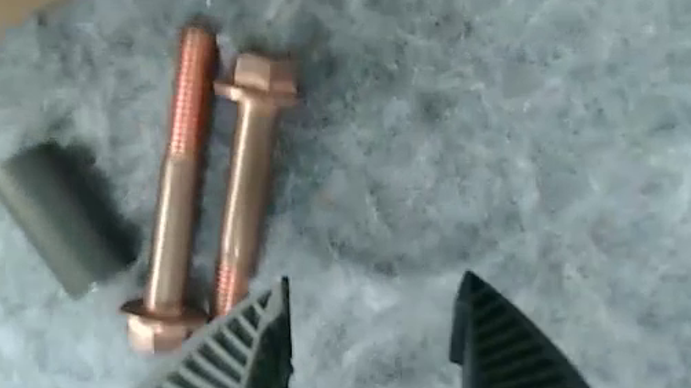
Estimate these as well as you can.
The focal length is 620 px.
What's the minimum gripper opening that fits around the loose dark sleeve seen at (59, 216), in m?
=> 0.022m
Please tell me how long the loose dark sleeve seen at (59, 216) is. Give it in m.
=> 0.035m
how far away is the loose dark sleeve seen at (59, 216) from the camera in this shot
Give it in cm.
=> 14.5cm
